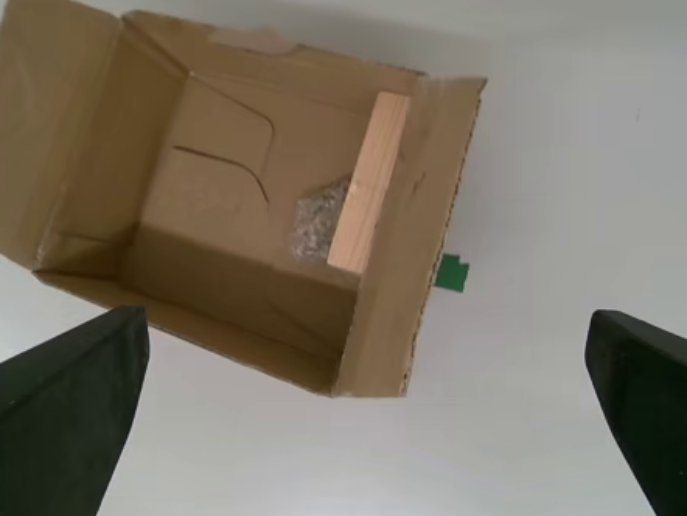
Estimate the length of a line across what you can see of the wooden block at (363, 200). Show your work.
True size ≈ 12.6 cm
Edge pixels: (344, 269), (394, 93)
Size in pixels = sqrt((394 - 344)^2 + (269 - 93)^2) = 183 px
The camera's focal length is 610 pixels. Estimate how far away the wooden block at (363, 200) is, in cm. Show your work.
Distance from the camera = focal length * true size / size in pixels = 610 * 12.6 / 183 = 42.0 cm
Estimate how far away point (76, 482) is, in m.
0.082
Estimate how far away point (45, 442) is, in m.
0.074
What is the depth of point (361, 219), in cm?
40.5
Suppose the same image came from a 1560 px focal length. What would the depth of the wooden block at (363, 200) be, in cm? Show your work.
Distance from the camera = focal length * true size / size in pixels = 1560 * 12.6 / 183 = 107.4 cm
